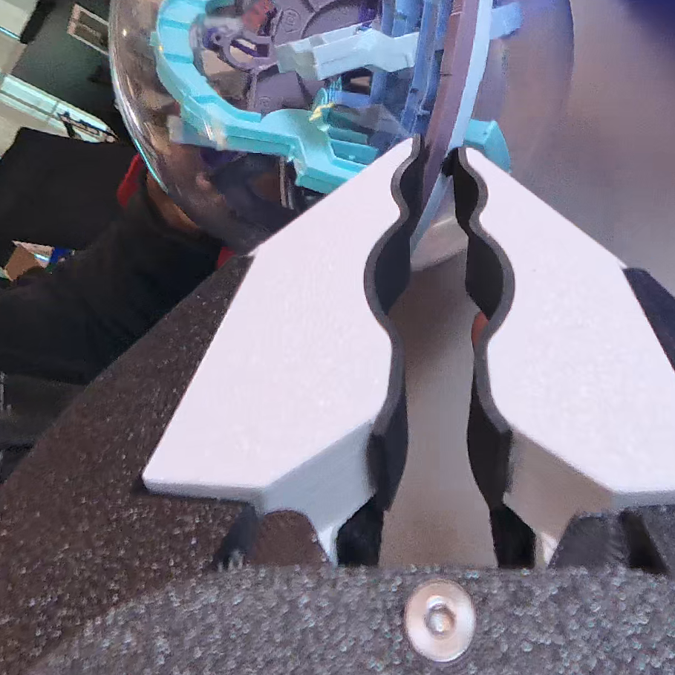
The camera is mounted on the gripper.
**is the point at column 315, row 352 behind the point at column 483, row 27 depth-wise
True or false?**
false

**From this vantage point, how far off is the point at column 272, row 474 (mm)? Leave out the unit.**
72

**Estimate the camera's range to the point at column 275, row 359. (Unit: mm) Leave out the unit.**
83

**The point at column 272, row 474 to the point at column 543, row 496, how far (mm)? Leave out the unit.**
31

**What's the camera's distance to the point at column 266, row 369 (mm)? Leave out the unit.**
82

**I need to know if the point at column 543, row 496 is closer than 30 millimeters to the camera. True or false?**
false

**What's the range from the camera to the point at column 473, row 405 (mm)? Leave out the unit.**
80

